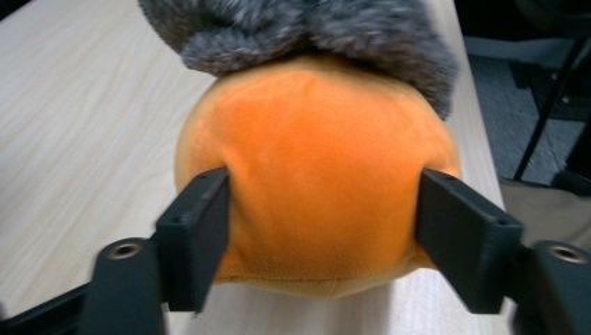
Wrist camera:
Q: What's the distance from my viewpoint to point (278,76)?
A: Approximately 91mm.
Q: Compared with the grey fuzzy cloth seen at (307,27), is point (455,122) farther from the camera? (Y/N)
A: Y.
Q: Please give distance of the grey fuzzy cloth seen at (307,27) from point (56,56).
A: Approximately 389mm.
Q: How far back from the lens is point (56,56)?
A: Approximately 354mm.
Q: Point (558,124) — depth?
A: Approximately 1083mm.
